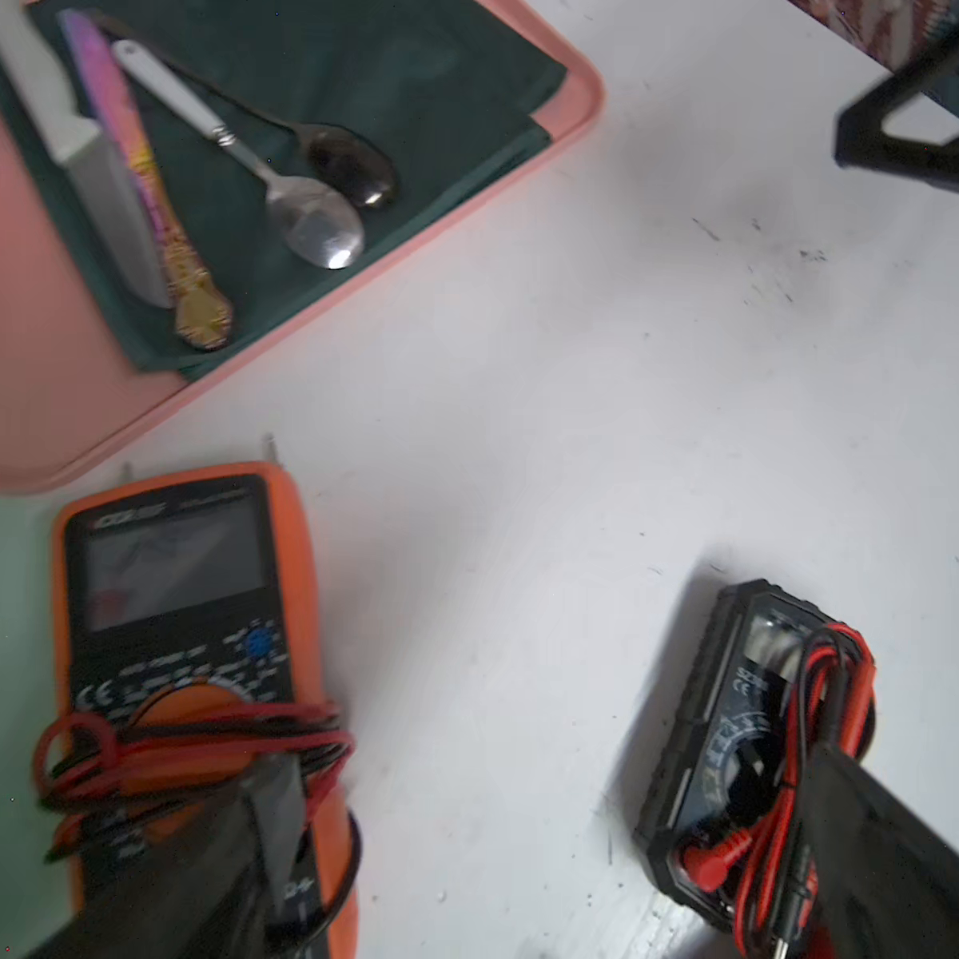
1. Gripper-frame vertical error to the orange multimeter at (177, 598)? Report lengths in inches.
The gripper should go 1.4 inches down.
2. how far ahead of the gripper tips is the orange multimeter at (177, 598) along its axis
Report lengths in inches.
3.4 inches in the pointing direction.
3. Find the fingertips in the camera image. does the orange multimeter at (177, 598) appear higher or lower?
The orange multimeter at (177, 598) is higher in the camera image.
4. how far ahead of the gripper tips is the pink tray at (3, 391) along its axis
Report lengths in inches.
6.4 inches in the pointing direction.
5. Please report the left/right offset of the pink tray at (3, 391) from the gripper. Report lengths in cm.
24.2 centimetres to the left, approximately.
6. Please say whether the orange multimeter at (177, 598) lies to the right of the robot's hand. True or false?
false
